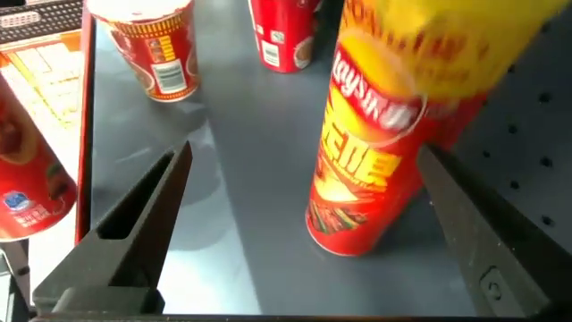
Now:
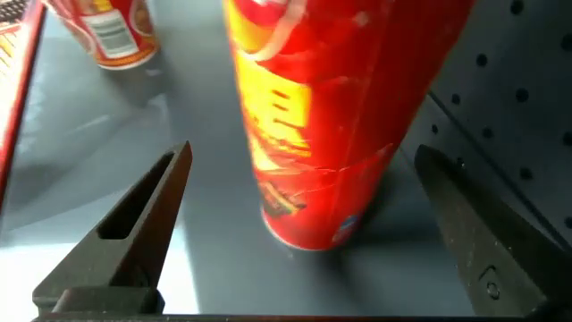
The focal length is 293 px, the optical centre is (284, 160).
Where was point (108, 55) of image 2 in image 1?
[163, 91]
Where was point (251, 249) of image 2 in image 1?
[296, 255]
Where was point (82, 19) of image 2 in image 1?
[151, 66]
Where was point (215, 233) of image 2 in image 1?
[266, 243]
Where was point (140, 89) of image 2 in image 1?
[189, 121]
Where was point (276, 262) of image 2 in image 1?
[317, 265]
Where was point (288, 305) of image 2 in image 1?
[328, 297]
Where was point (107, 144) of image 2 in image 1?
hidden
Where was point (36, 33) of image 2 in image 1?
[87, 66]
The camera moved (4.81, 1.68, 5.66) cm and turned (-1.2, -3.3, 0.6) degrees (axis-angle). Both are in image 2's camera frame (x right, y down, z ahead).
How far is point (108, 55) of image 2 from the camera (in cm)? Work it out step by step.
In image 1: (163, 91)
Lens distortion: small
Without the rotation = (163, 91) rotated by (1.2, 3.3, -0.6) degrees = (181, 87)
Shift in x = 181 - 108 = 73 px
Pixels from centre = 181 - 284 = -103 px
Depth = (focal length × move right - pixels from centre × move ahead) / shift = (293 × 4.81 - (-103) × 5.66) / 73 = (1409.33 - (-582.98)) / 73 = 1992.31 / 73 = 27.3 cm
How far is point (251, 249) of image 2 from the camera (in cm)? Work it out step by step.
In image 1: (296, 255)
Lens distortion: small
Without the rotation = (296, 255) rotated by (1.2, 3.3, -0.6) degrees = (314, 248)
Shift in x = 314 - 251 = 63 px
Pixels from centre = 314 - 284 = 30 px
Depth = (focal length × move right - pixels from centre × move ahead) / shift = (293 × 4.81 - 30 × 5.66) / 63 = (1409.33 - 169.8) / 63 = 1239.53 / 63 = 19.7 cm
